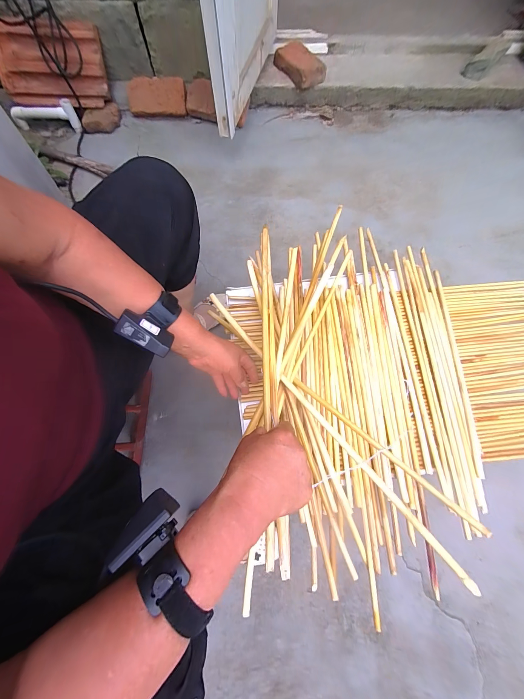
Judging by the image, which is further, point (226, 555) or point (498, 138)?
point (498, 138)

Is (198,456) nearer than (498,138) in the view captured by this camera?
Yes

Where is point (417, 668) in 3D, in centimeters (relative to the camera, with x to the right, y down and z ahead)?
(34.7, 71.8, 61.1)

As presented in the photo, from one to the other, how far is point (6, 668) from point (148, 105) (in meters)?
1.56

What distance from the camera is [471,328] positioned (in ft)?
1.98

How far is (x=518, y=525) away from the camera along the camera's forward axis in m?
0.71

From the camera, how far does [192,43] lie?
100.7 centimetres

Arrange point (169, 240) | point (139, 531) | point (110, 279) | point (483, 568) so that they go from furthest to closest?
point (483, 568)
point (169, 240)
point (110, 279)
point (139, 531)

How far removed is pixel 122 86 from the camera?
3.497 ft

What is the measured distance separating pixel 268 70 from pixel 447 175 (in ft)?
2.77

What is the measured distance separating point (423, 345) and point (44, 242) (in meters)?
0.65

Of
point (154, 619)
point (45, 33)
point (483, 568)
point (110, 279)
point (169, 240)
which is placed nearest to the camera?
point (154, 619)

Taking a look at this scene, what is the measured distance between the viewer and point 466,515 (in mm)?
343

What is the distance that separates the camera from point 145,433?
28.80 inches

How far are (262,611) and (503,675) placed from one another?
0.56 m

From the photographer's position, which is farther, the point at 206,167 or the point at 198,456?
the point at 206,167

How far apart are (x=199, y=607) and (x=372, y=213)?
1.16 metres

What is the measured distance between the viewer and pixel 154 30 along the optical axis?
0.98 meters

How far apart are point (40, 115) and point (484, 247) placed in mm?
1791

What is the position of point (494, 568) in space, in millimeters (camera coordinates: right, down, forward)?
(569, 541, 681)

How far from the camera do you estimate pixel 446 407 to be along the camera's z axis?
0.54m

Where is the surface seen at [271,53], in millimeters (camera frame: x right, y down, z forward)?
(32, -1235, 1129)

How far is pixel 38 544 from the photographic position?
0.895 feet
